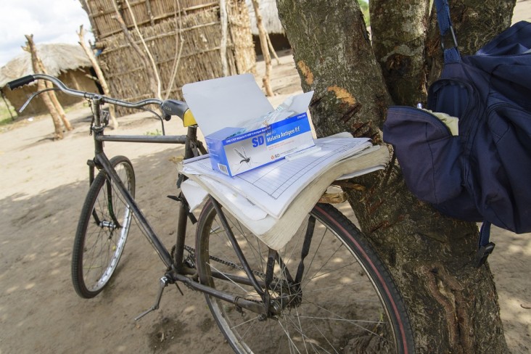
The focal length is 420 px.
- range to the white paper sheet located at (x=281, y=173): 728 mm
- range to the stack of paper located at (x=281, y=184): 693 mm
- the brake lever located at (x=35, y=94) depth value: 1242 mm
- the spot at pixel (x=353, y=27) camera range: 770 mm
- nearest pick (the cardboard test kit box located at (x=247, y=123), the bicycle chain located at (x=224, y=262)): the cardboard test kit box
